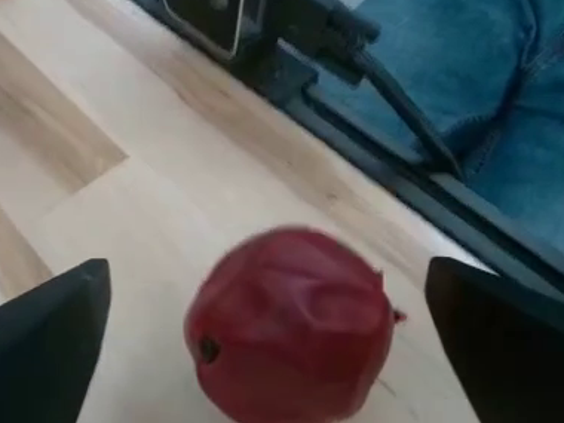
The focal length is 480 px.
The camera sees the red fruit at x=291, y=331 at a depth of 0.097m.
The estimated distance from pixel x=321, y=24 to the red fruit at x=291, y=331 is 0.104m.
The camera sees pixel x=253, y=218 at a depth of 0.156m.
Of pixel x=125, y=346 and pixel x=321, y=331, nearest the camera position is pixel x=321, y=331.
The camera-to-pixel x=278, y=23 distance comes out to 0.165m.
